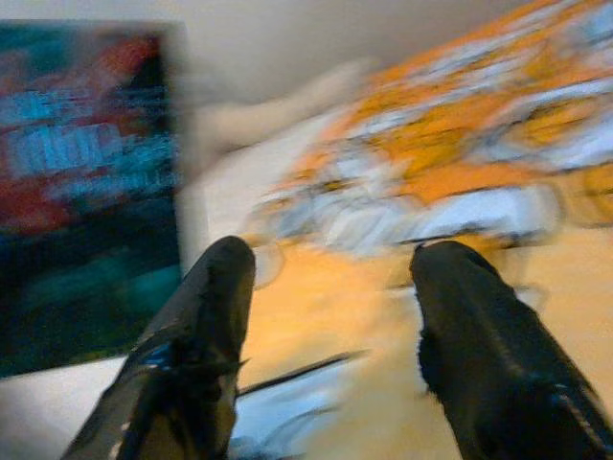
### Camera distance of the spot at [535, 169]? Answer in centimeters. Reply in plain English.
The spot at [535, 169] appears at a camera distance of 40.6 centimeters.

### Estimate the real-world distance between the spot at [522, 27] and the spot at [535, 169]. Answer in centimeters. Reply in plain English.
The real-world distance between the spot at [522, 27] and the spot at [535, 169] is approximately 63.6 centimeters.

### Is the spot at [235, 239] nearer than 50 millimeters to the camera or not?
nope

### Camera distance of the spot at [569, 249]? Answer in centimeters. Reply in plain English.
The spot at [569, 249] lies at roughly 29.9 centimeters from the camera.

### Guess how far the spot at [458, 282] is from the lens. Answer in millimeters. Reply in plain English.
The distance between the lens and the spot at [458, 282] is 78 millimeters.

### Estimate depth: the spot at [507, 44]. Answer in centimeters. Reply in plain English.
The z-distance from the camera to the spot at [507, 44] is 82.7 centimeters.

